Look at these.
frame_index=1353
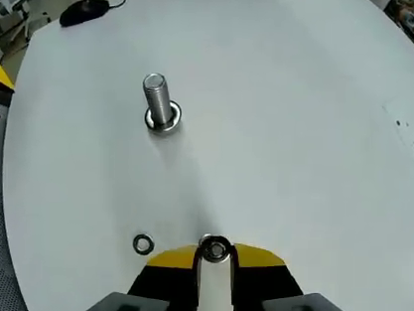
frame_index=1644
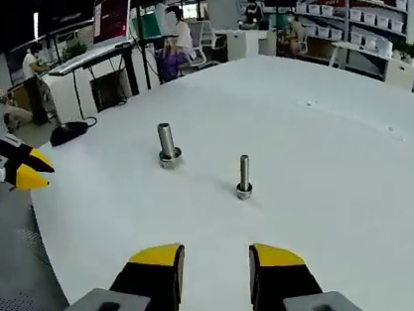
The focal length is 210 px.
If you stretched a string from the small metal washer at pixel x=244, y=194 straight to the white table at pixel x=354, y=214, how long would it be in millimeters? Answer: 148
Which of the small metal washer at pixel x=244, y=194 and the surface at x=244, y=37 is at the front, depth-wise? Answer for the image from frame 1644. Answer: small metal washer at pixel x=244, y=194
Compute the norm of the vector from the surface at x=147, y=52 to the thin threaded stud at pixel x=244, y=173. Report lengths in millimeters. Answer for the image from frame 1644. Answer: 2253
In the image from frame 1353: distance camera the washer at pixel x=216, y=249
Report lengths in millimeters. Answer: 123
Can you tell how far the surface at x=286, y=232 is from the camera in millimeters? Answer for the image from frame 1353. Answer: 180
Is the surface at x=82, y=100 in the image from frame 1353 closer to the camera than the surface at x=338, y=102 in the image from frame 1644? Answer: yep
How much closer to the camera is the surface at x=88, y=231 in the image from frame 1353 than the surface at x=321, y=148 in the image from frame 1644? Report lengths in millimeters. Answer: 157
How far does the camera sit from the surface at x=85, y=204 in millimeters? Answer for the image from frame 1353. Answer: 179
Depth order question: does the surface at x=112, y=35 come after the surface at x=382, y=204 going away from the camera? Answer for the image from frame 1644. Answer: yep
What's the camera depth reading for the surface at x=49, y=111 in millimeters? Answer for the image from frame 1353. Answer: 217
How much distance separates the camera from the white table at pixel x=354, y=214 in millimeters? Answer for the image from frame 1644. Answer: 210
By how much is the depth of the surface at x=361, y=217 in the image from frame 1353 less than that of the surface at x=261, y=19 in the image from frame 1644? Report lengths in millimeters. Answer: 3743
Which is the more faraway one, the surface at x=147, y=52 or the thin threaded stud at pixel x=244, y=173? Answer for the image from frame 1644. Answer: surface at x=147, y=52
